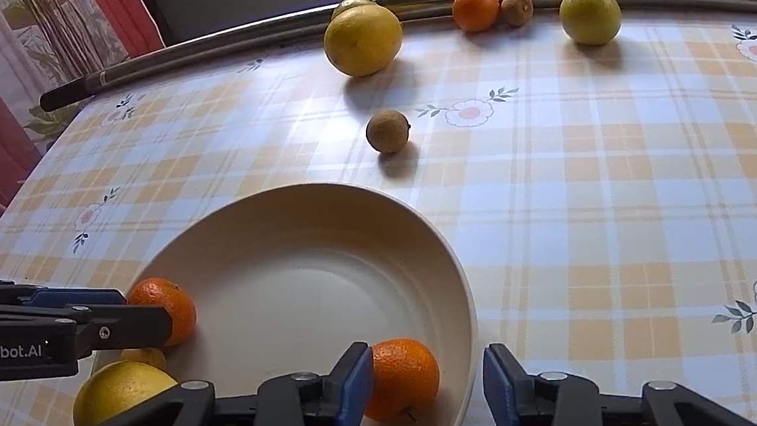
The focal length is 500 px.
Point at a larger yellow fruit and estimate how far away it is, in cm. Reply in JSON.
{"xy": [364, 38], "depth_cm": 34.3}
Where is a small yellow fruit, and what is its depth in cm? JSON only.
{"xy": [589, 14], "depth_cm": 32.3}
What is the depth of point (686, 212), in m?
0.23
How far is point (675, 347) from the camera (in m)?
0.19
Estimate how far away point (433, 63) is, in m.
0.37
